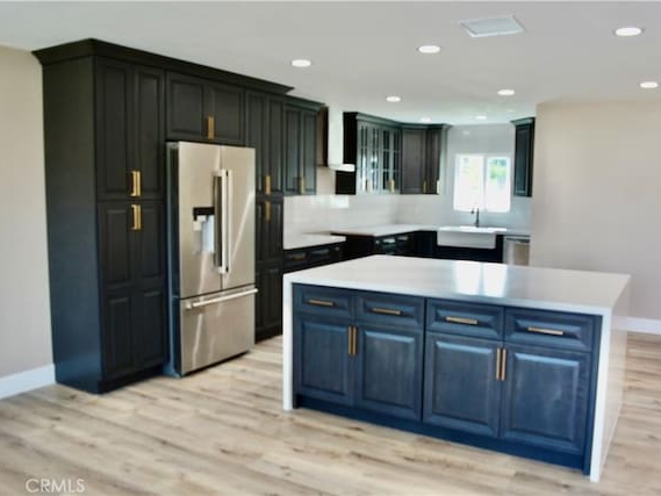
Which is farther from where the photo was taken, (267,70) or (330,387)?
(267,70)

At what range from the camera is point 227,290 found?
472 cm

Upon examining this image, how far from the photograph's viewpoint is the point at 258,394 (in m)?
4.09

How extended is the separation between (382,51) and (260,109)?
5.31 feet

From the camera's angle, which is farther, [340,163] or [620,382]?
[340,163]

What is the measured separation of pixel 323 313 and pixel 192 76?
2.16m

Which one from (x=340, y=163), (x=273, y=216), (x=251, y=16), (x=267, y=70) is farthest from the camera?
(x=340, y=163)

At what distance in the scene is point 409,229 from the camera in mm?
8008

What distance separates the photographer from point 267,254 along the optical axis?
5396 millimetres

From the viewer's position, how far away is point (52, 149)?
4068mm

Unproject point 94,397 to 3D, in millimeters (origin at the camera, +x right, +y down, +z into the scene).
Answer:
(-1603, 1019, 3993)

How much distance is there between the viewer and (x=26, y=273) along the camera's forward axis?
408cm

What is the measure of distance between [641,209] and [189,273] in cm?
457

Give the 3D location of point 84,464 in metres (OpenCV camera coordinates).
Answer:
(-1.28, 1.13, 3.06)

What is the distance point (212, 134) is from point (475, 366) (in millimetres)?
2768

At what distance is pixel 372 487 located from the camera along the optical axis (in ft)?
9.30

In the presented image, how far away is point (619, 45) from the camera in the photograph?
358 centimetres

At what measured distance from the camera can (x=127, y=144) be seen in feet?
13.2

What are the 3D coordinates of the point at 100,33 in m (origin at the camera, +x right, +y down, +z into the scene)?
(-1.38, -1.29, 3.53)

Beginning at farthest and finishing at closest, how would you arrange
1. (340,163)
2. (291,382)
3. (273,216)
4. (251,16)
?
1. (340,163)
2. (273,216)
3. (291,382)
4. (251,16)

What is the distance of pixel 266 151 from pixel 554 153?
10.3 feet

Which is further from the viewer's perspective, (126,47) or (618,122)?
(618,122)

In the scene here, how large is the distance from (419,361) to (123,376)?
218cm
